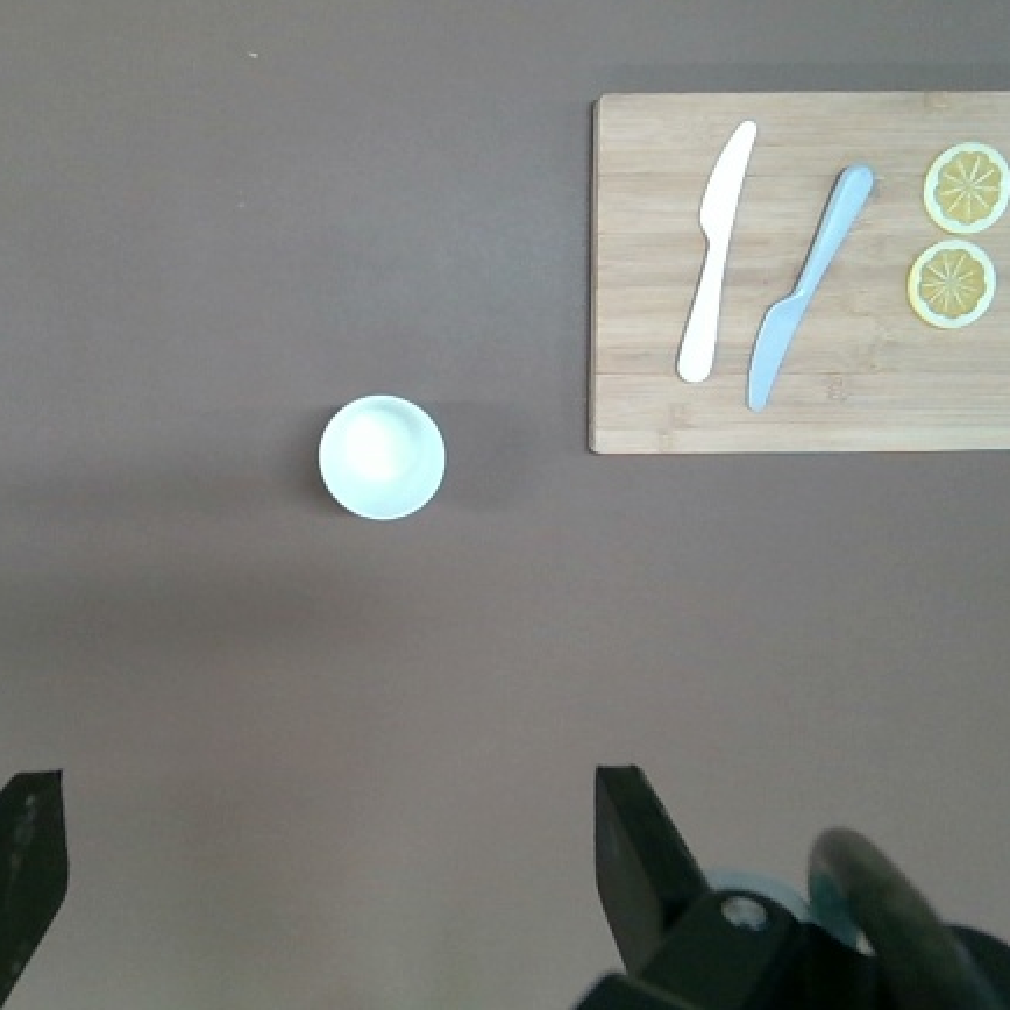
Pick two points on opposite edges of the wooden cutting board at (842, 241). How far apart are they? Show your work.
Physical size ≈ 23.7 cm
Opposite edges: (842, 93), (844, 449)
Size in pixels = √((844 − 842)² + (449 − 93)²) = 356 px
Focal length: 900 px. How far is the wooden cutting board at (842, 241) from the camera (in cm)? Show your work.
Depth = focal length × physical size / size in pixels = 900 × 23.7 / 356 = 59.9 cm
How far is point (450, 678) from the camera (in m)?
0.65
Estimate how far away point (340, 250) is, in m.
0.61
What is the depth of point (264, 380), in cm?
62.5
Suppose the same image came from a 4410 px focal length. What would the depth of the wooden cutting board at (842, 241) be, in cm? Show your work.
Depth = focal length × physical size / size in pixels = 4410 × 23.7 / 356 = 293.6 cm
